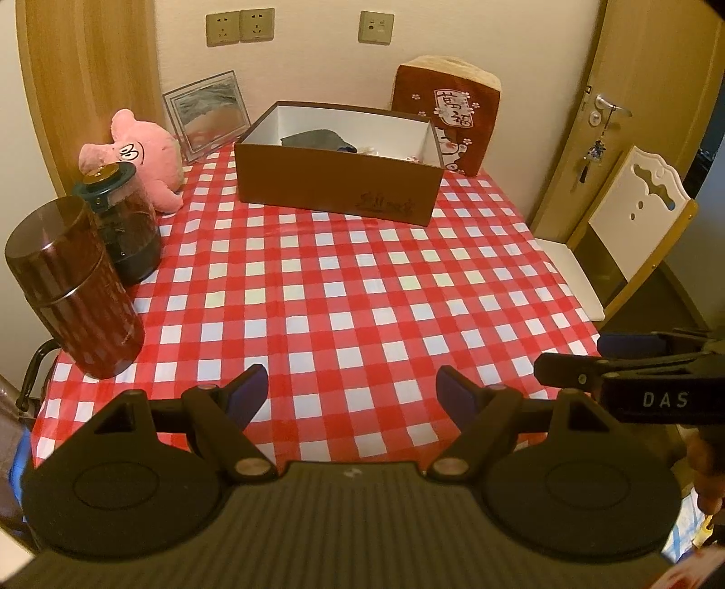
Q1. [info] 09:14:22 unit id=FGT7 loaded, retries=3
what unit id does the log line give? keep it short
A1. unit id FGT7

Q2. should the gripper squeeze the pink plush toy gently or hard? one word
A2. gently

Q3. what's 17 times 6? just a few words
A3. it's 102

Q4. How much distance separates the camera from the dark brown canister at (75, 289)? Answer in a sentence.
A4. The depth is 243 mm.

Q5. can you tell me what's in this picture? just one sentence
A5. a black gripper reaches over a table with a red and white checked cloth, with an open brown box, a pink plush toy and two dark canisters on it.

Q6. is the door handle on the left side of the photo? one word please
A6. no

